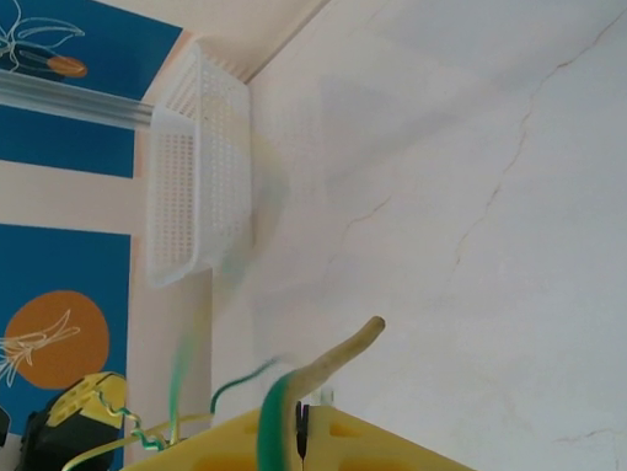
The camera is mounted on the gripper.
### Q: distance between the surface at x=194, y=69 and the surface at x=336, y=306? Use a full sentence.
The 3D distance between the surface at x=194, y=69 and the surface at x=336, y=306 comes to 46.5 cm.

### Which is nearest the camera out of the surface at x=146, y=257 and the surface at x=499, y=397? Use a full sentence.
The nearer to the camera, of the surface at x=146, y=257 and the surface at x=499, y=397, is the surface at x=499, y=397.

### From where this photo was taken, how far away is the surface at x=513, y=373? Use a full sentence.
The distance between the lens and the surface at x=513, y=373 is 34.9 cm.

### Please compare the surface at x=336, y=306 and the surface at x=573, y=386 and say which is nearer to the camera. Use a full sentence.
Of the surface at x=336, y=306 and the surface at x=573, y=386, the one in front from the camera's view is the surface at x=573, y=386.

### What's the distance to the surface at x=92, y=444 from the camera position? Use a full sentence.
Relative to the camera, the surface at x=92, y=444 sits at a depth of 36.4 cm.

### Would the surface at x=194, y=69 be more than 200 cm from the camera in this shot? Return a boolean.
False

